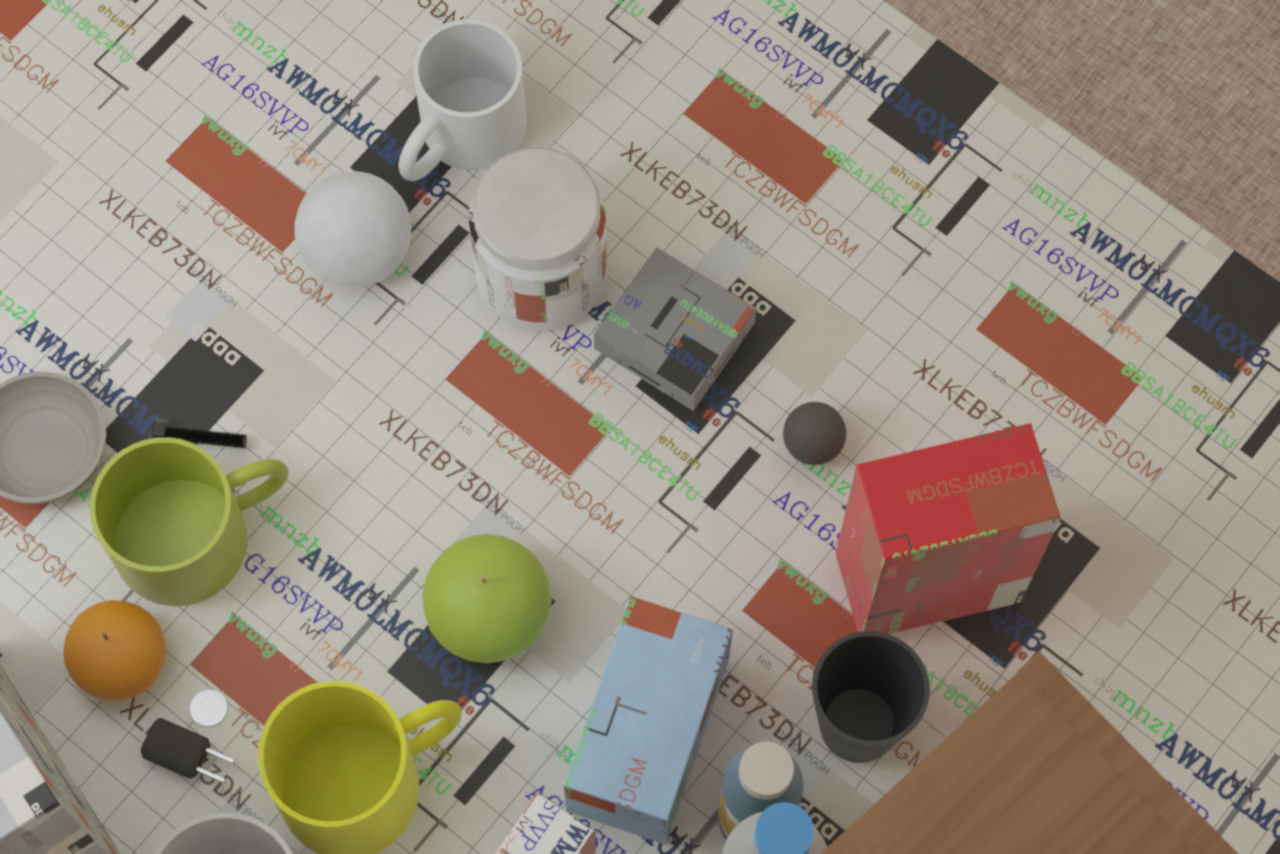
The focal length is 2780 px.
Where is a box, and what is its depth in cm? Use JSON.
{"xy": [674, 328], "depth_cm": 175.0}
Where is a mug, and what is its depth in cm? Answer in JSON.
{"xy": [346, 765], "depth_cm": 167.9}
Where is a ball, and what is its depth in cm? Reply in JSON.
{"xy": [353, 229], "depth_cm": 172.5}
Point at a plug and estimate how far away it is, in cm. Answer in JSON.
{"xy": [178, 749], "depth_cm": 166.7}
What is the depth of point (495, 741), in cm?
168.9
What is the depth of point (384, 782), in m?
1.676
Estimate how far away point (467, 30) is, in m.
1.770
